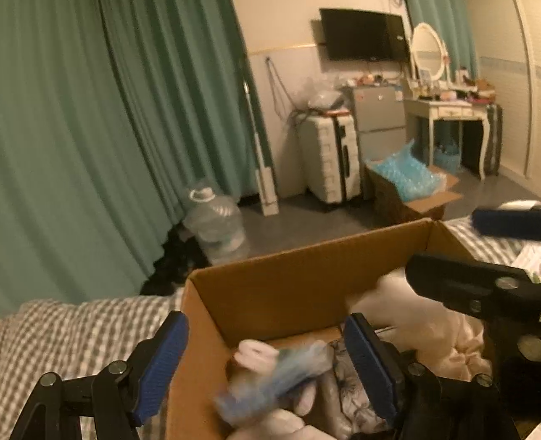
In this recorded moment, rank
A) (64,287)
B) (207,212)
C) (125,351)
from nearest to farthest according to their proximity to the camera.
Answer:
(125,351)
(64,287)
(207,212)

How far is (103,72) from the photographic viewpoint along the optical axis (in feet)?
3.77

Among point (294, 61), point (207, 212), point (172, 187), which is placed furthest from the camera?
point (172, 187)

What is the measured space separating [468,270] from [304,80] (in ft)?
5.95

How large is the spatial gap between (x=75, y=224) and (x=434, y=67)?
8.262ft

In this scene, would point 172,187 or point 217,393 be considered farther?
point 172,187

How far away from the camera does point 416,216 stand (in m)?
1.18

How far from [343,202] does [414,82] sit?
109.3cm

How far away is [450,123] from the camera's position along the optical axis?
1684 millimetres

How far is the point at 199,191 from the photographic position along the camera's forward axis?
1258mm

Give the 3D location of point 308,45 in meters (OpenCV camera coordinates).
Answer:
(0.263, -1.204, 1.473)

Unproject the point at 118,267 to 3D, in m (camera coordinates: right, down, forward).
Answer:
(-0.700, 0.203, 1.031)

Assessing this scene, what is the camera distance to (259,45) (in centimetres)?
145.4

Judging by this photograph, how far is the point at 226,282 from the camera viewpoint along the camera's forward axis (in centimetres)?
18.7

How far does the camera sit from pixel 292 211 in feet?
5.81

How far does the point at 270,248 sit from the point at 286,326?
1256mm

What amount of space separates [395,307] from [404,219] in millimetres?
1298

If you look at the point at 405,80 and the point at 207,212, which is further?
the point at 405,80

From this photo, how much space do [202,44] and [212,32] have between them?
113mm

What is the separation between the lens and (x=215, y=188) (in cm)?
185.3

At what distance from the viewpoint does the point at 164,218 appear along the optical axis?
5.707ft

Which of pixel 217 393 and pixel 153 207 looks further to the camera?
pixel 153 207

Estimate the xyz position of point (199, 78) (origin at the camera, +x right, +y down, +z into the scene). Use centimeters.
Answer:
(-46.3, -95.9, 150.0)
